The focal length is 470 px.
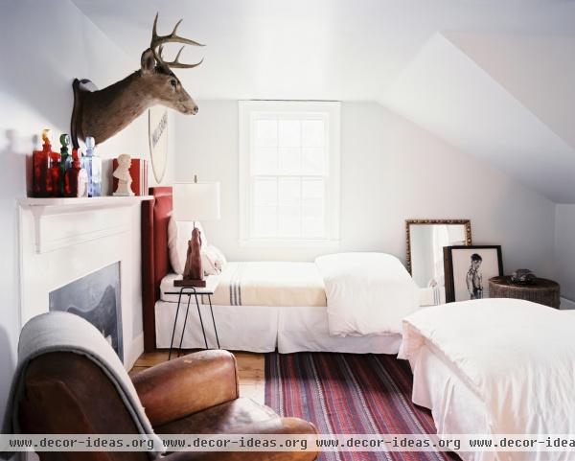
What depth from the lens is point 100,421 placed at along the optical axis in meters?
1.25

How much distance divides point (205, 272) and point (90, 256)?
1.30 meters

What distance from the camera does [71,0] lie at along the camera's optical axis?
8.24 ft

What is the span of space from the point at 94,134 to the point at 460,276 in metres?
3.75

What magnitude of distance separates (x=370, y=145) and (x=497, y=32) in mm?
2168

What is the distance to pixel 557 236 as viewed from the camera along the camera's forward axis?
5016 mm

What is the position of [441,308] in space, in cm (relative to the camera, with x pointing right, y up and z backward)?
(89, -45, -274)

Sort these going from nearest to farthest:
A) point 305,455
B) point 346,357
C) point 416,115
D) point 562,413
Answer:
point 305,455
point 562,413
point 346,357
point 416,115

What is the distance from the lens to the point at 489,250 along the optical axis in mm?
4977

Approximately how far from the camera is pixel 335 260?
4.46 m

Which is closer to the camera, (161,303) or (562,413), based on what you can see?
(562,413)

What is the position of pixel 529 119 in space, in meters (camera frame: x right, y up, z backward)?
(1.76, 0.81, -3.42)

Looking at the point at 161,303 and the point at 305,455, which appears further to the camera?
the point at 161,303

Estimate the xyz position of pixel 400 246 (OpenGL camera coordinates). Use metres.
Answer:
(1.22, -0.18, -5.08)

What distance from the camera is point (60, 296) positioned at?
2395 millimetres

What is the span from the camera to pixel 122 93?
2621 millimetres

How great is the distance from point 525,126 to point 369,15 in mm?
1636

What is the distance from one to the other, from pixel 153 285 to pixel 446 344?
241cm

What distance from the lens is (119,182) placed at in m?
2.88

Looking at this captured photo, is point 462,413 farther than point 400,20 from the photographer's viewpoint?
No

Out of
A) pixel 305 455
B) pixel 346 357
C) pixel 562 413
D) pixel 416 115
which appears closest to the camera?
pixel 305 455

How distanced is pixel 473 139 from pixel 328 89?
1.46m

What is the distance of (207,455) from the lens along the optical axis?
4.47 ft
